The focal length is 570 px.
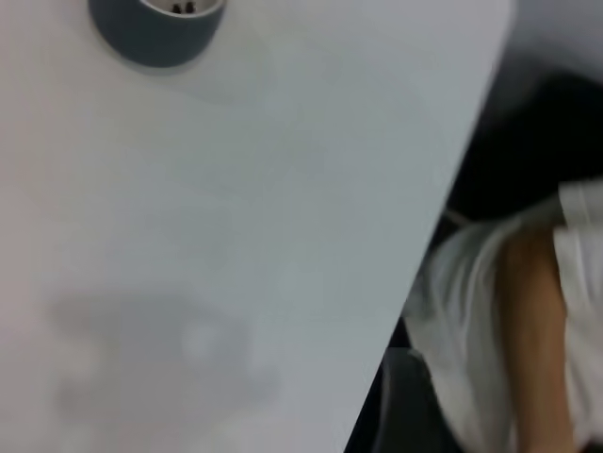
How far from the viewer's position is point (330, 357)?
493 millimetres

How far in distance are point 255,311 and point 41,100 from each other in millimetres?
225

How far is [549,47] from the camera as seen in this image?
0.756 metres

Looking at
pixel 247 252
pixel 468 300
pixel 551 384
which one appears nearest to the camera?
pixel 247 252

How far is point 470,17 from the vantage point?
1.953ft

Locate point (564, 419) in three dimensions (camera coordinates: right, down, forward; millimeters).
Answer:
(298, 209, 643)

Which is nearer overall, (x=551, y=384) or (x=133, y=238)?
(x=133, y=238)

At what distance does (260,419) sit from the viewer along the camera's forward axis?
46.3 centimetres

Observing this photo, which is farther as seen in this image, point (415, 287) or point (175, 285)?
point (415, 287)

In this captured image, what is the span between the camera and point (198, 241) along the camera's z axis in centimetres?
45.2

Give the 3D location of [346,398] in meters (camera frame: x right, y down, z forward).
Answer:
(0.043, 0.145, 0.497)

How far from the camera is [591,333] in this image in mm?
646

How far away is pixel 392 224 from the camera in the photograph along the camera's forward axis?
53.1 centimetres

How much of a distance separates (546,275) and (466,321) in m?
0.123

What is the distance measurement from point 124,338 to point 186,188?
0.402 feet

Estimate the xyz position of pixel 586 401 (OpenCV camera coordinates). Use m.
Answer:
(0.331, 0.194, 0.659)

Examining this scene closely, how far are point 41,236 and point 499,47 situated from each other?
484 millimetres

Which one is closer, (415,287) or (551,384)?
(551,384)

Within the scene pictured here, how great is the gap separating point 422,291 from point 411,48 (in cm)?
36.4

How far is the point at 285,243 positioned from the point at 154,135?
13.7cm

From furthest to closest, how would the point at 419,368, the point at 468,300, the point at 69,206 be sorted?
the point at 468,300 → the point at 69,206 → the point at 419,368

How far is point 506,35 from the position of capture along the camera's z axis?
0.616 m

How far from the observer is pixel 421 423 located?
0.317ft
